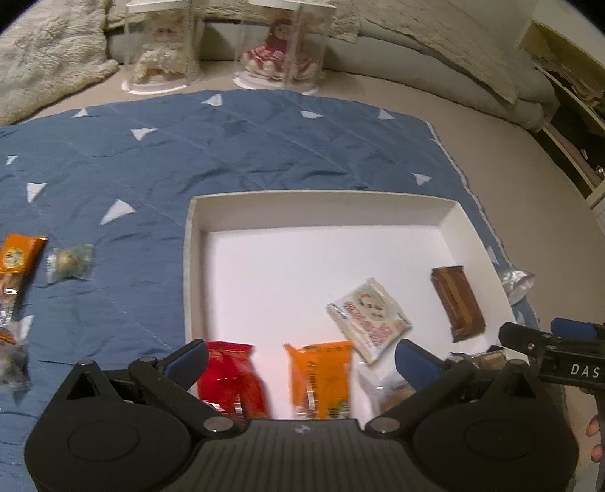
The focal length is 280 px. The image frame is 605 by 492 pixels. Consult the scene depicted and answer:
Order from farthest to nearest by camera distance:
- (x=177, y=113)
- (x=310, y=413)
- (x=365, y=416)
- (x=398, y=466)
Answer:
(x=177, y=113) → (x=365, y=416) → (x=310, y=413) → (x=398, y=466)

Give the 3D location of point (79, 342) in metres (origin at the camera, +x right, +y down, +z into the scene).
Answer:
(-0.210, 0.063, 0.199)

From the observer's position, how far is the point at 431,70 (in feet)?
2.267

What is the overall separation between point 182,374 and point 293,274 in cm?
18.5

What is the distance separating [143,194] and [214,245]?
0.125 meters

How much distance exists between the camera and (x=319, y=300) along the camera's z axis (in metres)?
0.273

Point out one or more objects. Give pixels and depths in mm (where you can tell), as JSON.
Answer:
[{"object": "white cookie packet", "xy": [368, 315], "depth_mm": 258}, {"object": "small green-wrapped sweet", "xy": [69, 261], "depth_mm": 222}, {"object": "orange bar", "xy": [17, 261]}, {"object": "brown packet", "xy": [457, 301], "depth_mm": 290}, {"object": "quilt", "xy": [227, 147], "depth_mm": 354}, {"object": "red packet", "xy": [231, 372]}]

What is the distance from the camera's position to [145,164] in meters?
0.315

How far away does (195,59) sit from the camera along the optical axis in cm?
46.0

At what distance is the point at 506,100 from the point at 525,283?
38.20 inches

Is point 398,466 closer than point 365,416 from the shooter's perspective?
Yes

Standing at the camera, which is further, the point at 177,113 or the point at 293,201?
the point at 177,113

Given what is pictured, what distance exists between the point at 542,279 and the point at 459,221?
0.285m

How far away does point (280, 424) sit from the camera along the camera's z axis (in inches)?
2.40

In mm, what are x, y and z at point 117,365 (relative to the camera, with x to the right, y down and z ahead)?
(-164, 80, 200)

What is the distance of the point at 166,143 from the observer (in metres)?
0.340

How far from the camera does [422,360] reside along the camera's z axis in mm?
108

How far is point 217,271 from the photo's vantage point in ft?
0.872
